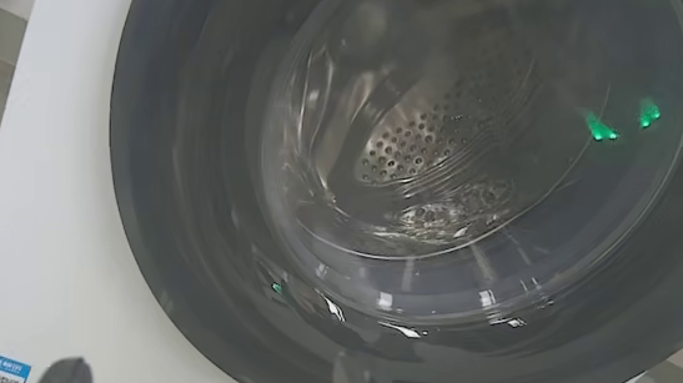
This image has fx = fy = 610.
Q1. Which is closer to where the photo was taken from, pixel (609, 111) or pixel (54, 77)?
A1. pixel (54, 77)

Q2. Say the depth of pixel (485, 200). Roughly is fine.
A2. 53 centimetres

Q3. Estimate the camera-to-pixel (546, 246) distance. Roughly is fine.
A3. 54 centimetres

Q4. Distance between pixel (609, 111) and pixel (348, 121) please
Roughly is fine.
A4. 19 centimetres

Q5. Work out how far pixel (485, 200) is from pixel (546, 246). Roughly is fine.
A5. 6 centimetres

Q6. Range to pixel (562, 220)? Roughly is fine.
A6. 53 centimetres

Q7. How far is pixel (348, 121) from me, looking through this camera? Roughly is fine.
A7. 48 centimetres

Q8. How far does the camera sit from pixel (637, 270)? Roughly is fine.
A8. 50 centimetres

